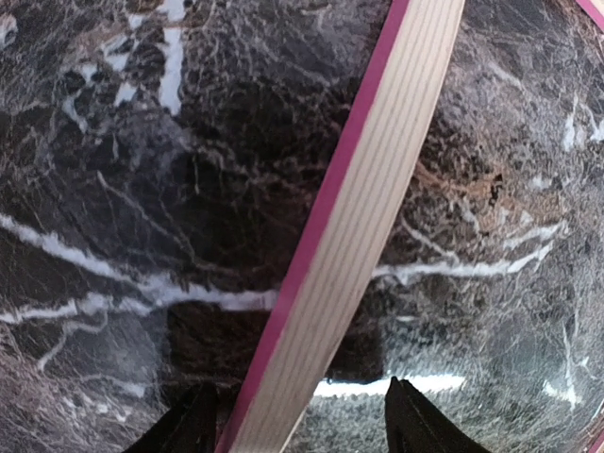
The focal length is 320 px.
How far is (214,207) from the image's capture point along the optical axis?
0.09 metres

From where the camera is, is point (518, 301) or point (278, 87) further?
point (518, 301)

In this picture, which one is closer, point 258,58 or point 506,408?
point 258,58

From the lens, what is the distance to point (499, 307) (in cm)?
10.3

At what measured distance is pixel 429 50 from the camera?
79 mm

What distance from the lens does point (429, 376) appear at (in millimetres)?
104

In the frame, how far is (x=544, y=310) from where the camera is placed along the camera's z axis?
0.11 metres

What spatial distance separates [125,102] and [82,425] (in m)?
0.12

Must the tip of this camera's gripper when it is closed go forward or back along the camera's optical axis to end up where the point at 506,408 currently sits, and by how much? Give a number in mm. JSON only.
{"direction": "forward", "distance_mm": 22}

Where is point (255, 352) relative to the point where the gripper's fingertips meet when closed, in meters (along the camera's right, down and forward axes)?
(-0.014, -0.016, 0.001)

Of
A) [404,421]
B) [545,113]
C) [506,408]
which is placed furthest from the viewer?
[506,408]

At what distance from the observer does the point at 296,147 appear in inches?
3.36

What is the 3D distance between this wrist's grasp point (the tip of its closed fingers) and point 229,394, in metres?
0.02

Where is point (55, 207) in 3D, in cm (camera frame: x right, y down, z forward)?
(-7.3, -0.6, 8.0)

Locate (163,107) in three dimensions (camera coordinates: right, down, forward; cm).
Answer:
(-3.6, -3.3, 8.0)

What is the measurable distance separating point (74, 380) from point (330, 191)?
110 millimetres

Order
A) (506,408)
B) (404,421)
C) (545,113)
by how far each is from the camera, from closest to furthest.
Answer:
(404,421) → (545,113) → (506,408)

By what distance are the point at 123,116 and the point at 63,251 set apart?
0.148 feet

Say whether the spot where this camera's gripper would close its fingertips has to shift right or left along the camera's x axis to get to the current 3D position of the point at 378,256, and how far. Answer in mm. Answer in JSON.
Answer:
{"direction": "right", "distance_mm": 20}

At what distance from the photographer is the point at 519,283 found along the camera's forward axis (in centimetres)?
10.2

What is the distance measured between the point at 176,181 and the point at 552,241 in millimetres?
138

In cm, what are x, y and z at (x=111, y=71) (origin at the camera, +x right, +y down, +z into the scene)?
(-5.2, -4.5, 7.6)

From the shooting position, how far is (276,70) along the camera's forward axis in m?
0.08

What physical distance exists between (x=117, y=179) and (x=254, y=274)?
4.7 cm

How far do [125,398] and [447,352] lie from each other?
11.7 cm

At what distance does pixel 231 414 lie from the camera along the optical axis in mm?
94
